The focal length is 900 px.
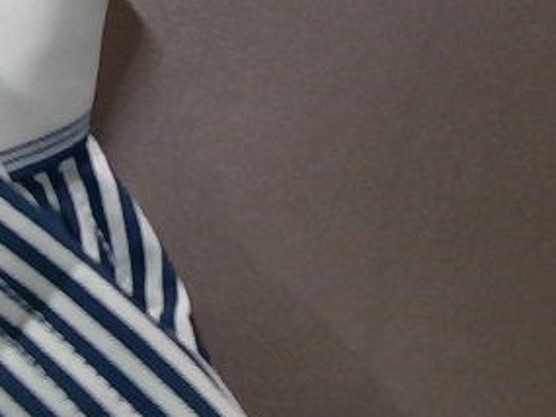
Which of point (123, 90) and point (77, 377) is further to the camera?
point (123, 90)

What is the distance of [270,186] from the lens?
0.579ft

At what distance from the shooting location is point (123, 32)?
0.601ft

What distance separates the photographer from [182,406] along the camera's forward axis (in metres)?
0.146

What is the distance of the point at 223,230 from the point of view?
0.570ft

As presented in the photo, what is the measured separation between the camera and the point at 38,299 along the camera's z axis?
0.493ft

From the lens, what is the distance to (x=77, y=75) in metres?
0.167

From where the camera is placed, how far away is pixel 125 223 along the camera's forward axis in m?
0.170

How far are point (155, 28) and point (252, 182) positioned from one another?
0.039 metres

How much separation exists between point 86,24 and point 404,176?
67mm

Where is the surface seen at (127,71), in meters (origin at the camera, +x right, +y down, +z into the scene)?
(-0.030, -0.028, 0.181)

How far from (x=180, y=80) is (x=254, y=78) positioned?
15mm

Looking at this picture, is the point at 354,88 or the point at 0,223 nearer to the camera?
the point at 0,223

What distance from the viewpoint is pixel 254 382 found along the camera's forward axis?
16.7cm

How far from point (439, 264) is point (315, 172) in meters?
0.029

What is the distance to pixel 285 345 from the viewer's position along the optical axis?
0.169 meters

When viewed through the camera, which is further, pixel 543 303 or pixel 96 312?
pixel 543 303

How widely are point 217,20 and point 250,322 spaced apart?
6.2cm

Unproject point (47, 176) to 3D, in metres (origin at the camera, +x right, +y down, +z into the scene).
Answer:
(-0.044, -0.006, 0.168)

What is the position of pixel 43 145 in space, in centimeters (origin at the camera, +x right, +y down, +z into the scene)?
(-4.4, -1.2, 16.5)
